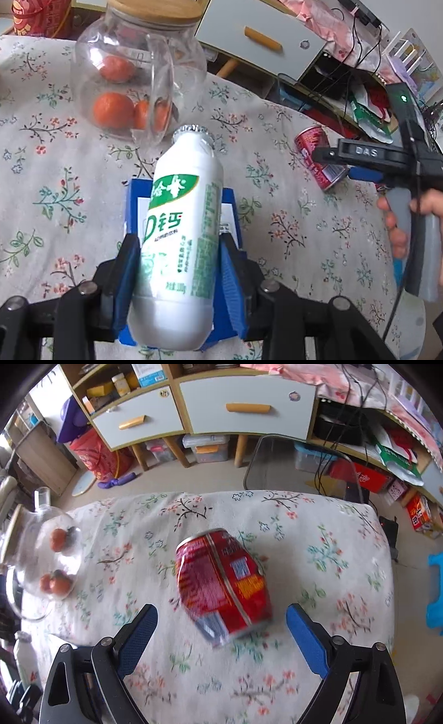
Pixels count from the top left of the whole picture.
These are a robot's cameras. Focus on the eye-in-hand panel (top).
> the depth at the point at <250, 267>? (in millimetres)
Around 94 millimetres
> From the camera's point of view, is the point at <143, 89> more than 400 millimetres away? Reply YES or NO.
NO
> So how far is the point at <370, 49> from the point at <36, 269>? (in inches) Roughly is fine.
Around 40 inches
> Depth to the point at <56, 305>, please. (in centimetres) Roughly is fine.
Around 6 centimetres
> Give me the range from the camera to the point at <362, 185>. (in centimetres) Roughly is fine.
Around 40 centimetres
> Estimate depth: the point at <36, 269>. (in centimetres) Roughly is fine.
Around 13 centimetres
